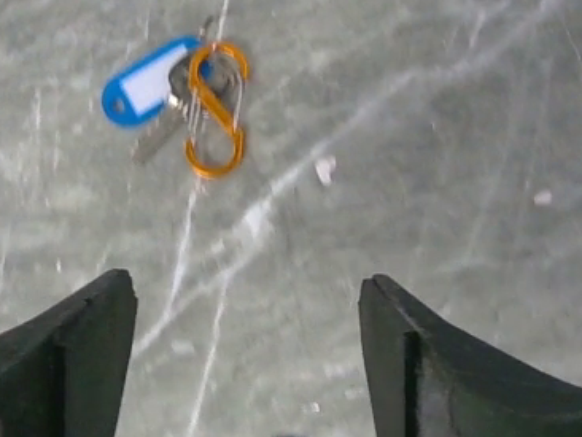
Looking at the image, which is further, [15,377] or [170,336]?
[170,336]

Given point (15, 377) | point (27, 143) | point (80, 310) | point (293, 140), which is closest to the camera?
point (15, 377)

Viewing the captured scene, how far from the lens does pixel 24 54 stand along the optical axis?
26.3cm

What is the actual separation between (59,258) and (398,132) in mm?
144

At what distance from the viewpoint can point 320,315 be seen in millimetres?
229

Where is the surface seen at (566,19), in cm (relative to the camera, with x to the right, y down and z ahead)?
(9.7, -7.0, 22.0)

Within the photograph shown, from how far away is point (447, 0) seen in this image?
0.229 metres

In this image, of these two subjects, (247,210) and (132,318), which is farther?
(247,210)

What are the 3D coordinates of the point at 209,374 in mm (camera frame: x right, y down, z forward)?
(-31, 59, 236)

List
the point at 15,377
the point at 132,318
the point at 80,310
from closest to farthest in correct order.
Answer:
the point at 15,377 < the point at 80,310 < the point at 132,318

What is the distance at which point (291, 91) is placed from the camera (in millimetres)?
238

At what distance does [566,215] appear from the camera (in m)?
0.215

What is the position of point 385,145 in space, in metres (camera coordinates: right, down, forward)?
(0.034, -0.027, 0.230)

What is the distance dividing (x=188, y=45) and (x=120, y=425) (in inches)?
5.95

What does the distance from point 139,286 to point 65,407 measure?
0.488 feet

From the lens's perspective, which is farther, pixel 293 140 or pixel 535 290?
pixel 293 140

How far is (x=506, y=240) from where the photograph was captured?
21.9 cm

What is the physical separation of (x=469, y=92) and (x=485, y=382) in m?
0.165

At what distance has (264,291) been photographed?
0.234 metres

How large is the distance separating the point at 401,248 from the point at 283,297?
0.153ft

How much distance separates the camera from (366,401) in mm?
224

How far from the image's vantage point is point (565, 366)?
212mm

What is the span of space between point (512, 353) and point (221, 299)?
0.105 metres
